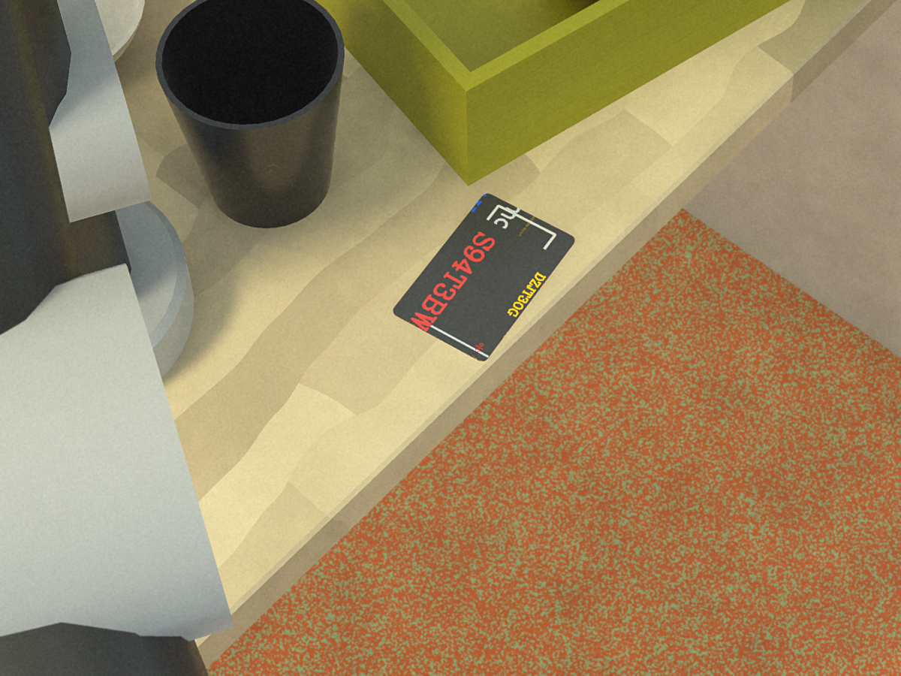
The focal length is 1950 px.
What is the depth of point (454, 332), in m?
0.938
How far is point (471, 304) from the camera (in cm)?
94.7
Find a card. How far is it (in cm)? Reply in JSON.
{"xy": [483, 276], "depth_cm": 95.5}
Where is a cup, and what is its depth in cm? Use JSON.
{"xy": [257, 86], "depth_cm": 97.9}
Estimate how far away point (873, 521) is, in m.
1.770
